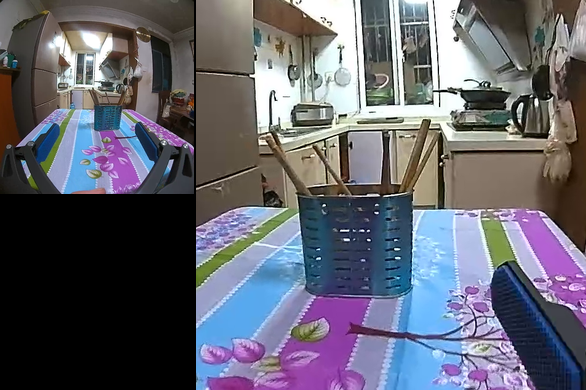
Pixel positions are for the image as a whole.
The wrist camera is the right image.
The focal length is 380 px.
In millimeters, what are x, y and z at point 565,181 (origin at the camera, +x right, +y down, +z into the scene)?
(721, -39, 1448)

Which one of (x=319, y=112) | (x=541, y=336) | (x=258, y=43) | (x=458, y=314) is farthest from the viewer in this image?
(x=319, y=112)

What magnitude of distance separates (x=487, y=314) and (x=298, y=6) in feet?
8.058

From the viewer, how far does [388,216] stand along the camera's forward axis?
1.530 ft

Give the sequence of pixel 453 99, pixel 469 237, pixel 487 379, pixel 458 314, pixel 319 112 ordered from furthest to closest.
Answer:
pixel 453 99 > pixel 319 112 > pixel 469 237 > pixel 458 314 > pixel 487 379

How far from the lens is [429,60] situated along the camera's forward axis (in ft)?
11.570

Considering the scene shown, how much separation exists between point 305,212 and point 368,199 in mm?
85

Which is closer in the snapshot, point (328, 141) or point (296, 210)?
point (296, 210)

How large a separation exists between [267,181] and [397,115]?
1.932 m

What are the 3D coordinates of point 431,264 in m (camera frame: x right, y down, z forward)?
(0.064, 0.108, 0.588)

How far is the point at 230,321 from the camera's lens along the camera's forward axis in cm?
41.6

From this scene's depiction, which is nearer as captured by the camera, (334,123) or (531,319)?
(531,319)

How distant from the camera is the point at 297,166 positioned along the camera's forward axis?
1951mm

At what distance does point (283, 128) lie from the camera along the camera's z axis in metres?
2.967

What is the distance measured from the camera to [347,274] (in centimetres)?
48.7

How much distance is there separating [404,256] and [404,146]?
271.0 centimetres

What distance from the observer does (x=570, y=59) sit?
4.321ft

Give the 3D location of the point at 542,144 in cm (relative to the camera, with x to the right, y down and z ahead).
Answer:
(69.6, -21.4, 162.3)

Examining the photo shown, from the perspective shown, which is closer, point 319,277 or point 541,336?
point 541,336

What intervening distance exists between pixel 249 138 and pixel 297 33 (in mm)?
2280

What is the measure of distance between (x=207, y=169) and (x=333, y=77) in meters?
2.652

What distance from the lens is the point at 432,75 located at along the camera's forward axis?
11.674 ft

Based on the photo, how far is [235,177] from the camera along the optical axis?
1.216 meters
